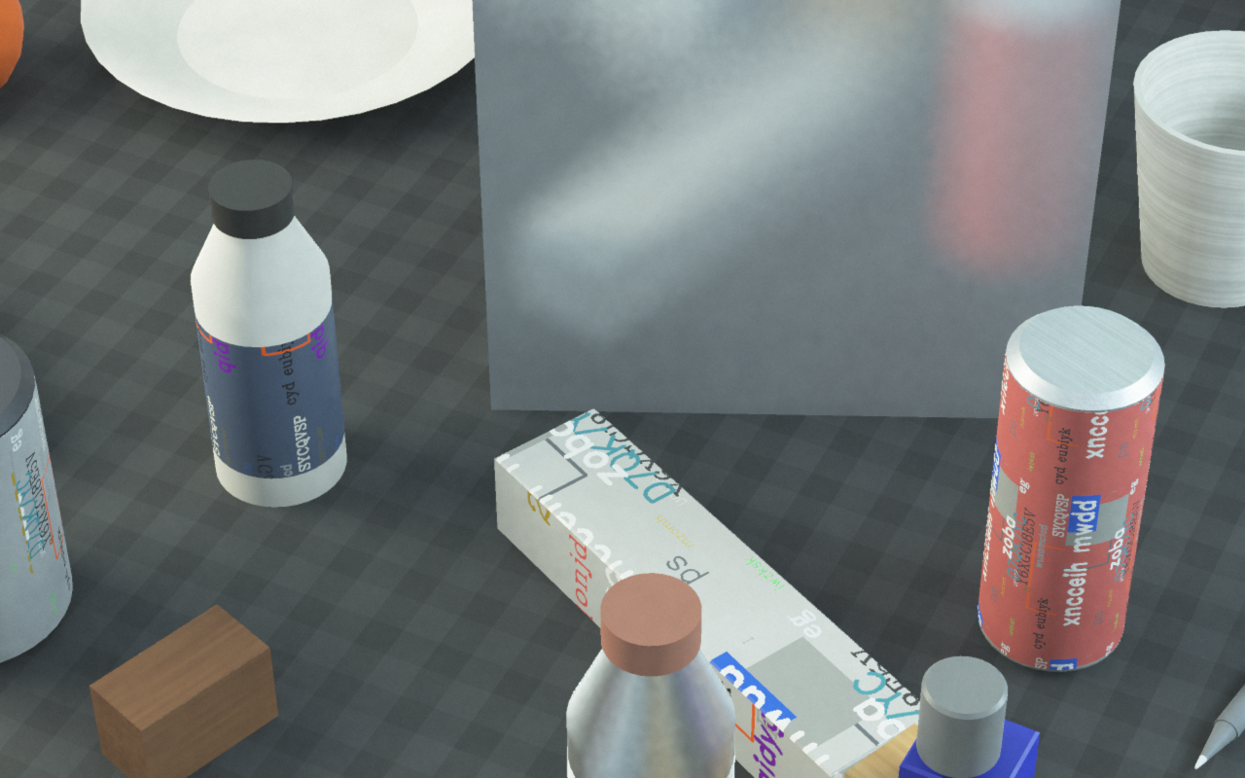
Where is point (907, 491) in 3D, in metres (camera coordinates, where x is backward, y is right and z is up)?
(-1.123, 0.109, -0.039)

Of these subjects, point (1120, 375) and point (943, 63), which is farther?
point (943, 63)

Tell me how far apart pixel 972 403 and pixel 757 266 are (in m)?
0.109

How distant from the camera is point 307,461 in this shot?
1108 millimetres

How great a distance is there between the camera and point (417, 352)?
118.6cm

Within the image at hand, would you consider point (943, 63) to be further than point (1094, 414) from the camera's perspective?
Yes

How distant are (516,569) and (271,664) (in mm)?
114

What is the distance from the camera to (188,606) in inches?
42.49

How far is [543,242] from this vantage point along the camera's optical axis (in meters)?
1.102

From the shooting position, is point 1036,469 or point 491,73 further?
point 491,73

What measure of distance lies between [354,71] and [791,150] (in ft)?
1.049

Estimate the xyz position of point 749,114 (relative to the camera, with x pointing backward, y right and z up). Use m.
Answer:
(-1.060, 0.046, 0.100)

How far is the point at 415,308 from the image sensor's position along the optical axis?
120.7cm

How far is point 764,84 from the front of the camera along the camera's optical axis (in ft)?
3.447

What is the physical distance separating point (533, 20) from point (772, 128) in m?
0.098

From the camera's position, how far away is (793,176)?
3.537 feet

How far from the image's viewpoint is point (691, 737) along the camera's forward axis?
2.865 ft
